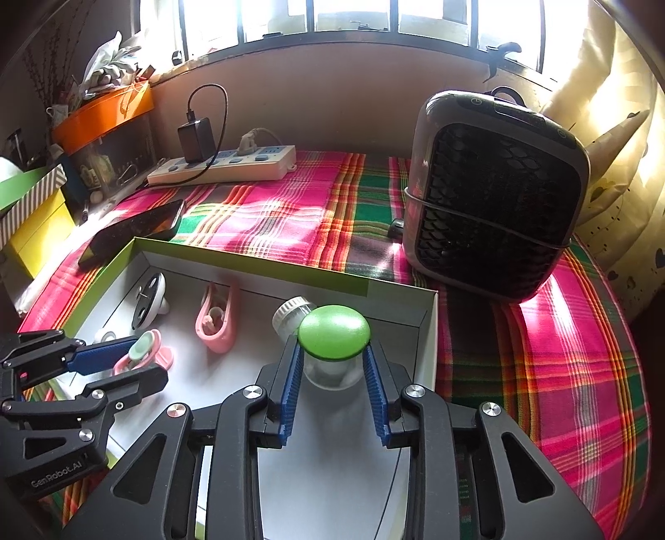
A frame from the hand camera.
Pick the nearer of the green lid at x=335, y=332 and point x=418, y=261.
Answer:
The green lid at x=335, y=332
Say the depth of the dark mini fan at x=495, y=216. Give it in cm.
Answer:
Around 12.0 centimetres
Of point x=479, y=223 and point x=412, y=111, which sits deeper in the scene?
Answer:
Point x=412, y=111
